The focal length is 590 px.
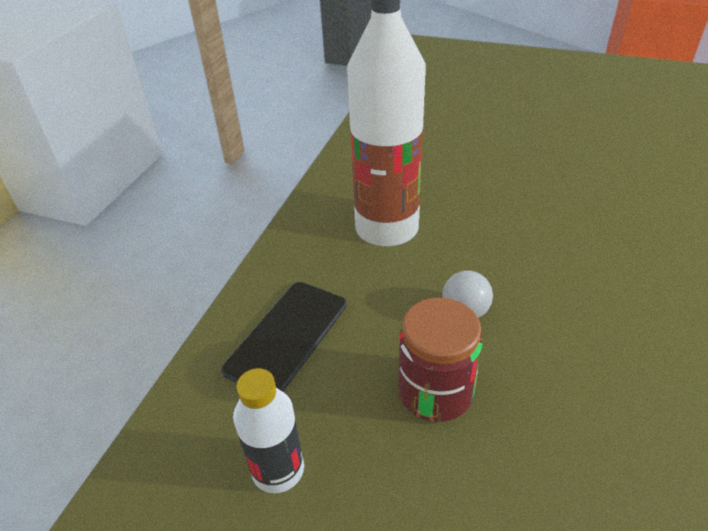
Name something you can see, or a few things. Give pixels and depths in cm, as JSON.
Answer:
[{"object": "bottle", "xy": [267, 432], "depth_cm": 48.1}, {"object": "ball", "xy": [470, 291], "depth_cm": 65.3}, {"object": "jar", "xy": [439, 358], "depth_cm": 52.4}, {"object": "phone", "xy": [287, 334], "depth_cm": 67.5}]

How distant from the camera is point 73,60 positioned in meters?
1.88

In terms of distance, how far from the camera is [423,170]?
0.92m

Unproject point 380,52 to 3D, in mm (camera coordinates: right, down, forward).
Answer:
(29, -226, 626)

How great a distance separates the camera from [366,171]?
0.72 metres

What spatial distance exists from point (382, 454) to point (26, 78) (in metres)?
1.69

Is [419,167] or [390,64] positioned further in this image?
[419,167]

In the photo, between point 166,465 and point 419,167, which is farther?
point 419,167

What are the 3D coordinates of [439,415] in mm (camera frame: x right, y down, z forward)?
(84, 147, 580)

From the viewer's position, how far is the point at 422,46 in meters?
1.26

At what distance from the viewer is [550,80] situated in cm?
112.1

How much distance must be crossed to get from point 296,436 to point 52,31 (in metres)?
1.82

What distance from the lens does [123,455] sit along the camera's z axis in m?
0.58

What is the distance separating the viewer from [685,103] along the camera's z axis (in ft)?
3.39

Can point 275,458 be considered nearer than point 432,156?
Yes

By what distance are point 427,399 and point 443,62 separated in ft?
2.75

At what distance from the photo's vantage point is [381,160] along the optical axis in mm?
701

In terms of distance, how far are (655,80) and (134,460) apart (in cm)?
108.3
